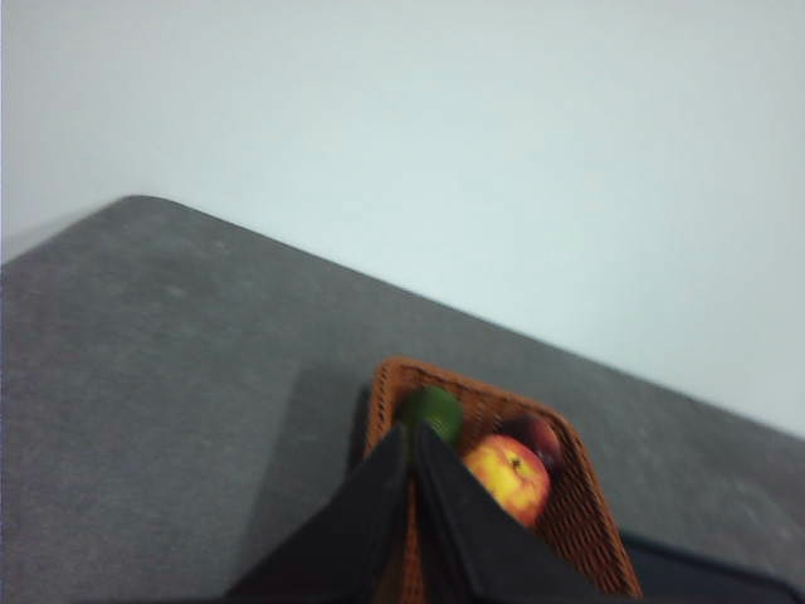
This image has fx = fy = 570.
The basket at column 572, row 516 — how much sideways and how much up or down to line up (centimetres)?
Roughly 12.4 centimeters right and 24.1 centimeters down.
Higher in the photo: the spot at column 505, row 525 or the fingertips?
The fingertips are higher in the photo.
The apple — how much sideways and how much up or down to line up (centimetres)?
Roughly 6.7 centimeters right and 18.1 centimeters down.
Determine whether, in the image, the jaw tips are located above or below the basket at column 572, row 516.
The jaw tips appear above the basket at column 572, row 516 in the image.
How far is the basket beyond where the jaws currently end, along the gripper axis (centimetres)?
The basket: 25.5 centimeters.
